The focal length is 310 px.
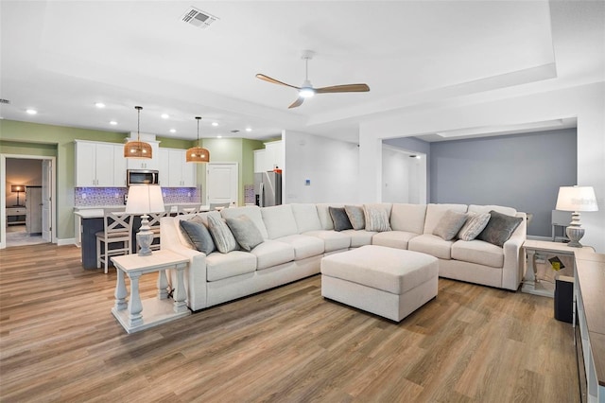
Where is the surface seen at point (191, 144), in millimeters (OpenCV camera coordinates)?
(-3175, -1635, 8828)

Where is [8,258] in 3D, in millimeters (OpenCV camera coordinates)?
(-5148, 1000, 5398)

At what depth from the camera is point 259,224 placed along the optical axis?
4.39 m

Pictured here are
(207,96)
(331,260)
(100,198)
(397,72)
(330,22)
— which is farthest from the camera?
(100,198)

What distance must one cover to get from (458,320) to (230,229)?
101 inches

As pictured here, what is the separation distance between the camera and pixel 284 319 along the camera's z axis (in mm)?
2957

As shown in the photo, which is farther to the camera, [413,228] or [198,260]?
[413,228]

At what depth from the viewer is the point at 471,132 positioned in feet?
23.6

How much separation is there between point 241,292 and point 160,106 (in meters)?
3.52

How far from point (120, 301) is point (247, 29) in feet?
9.59

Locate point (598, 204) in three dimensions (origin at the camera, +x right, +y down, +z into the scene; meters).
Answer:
(3.72, 0.04, 3.88)

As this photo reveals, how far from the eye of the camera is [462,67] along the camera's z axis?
3930 millimetres

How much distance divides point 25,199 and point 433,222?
12.0 m

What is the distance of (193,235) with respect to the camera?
10.9 ft

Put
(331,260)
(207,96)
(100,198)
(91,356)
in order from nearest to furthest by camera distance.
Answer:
(91,356), (331,260), (207,96), (100,198)

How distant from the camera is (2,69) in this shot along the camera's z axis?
3.53 metres

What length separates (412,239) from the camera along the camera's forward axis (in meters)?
4.50

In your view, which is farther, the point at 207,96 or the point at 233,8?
the point at 207,96

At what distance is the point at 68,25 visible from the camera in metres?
2.90

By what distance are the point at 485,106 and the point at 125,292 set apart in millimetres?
5450

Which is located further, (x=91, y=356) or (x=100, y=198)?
(x=100, y=198)

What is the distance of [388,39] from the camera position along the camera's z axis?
3.17 m

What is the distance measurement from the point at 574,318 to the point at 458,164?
6642 millimetres
